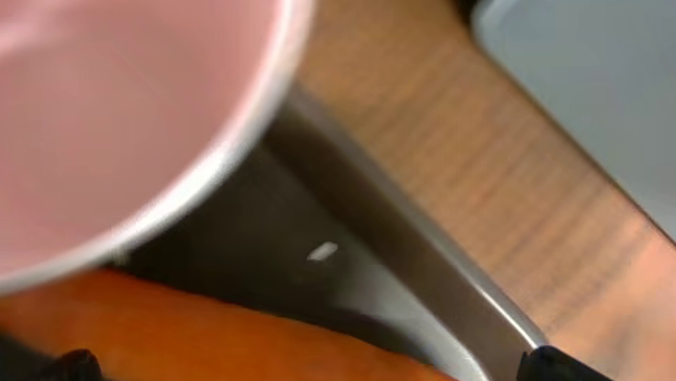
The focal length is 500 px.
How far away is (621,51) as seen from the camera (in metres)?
0.128

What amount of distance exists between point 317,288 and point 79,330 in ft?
0.196

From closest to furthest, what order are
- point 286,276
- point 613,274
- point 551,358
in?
point 551,358
point 286,276
point 613,274

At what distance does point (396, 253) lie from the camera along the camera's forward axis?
141mm

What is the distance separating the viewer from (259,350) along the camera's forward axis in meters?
0.106

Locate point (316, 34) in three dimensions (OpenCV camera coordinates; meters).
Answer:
(-0.007, -0.046, 0.148)

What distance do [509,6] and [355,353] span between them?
10.1 centimetres

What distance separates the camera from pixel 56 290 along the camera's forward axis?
0.347ft

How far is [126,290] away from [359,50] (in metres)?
0.093

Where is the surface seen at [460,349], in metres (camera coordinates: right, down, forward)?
(0.034, 0.045, 0.142)

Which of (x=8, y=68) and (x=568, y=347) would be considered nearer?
(x=8, y=68)

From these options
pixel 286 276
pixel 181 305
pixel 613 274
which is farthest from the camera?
pixel 613 274

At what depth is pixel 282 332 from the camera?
0.361 feet

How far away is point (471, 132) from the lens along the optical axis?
6.11 inches

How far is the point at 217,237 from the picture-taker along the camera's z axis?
0.133m

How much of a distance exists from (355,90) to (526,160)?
5.8 centimetres

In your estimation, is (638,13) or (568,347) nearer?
(638,13)

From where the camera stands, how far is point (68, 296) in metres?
0.106

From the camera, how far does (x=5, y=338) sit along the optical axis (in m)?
0.118

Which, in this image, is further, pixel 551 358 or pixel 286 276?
pixel 286 276

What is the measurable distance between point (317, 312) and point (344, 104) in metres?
0.059

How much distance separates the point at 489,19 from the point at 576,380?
0.105 m

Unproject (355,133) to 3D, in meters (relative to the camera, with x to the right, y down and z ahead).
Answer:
(0.005, -0.016, 0.147)
